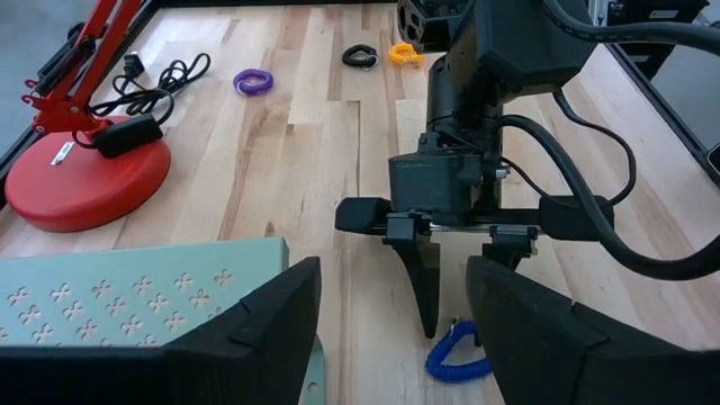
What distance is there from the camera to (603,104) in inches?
17.74

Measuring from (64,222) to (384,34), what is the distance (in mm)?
480

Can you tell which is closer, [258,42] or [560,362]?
[560,362]

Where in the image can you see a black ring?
(360, 55)

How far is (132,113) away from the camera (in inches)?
17.31

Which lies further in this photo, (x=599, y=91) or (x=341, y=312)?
(x=599, y=91)

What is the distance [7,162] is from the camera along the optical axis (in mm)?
385

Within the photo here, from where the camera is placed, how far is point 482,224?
9.60 inches

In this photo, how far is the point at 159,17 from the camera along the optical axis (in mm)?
618

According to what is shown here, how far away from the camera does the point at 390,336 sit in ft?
0.914

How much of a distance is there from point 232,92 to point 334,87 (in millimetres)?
135

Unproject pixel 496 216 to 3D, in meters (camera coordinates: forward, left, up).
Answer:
(0.242, -0.089, -0.007)

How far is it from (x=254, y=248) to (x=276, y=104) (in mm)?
349

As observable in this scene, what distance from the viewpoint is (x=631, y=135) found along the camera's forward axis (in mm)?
414

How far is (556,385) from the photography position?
0.218ft

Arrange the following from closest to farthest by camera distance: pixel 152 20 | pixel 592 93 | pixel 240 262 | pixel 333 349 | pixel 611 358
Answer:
1. pixel 611 358
2. pixel 240 262
3. pixel 333 349
4. pixel 592 93
5. pixel 152 20

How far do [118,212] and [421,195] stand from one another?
1.000ft

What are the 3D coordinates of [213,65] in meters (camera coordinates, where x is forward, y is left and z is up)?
(0.520, 0.215, 0.201)
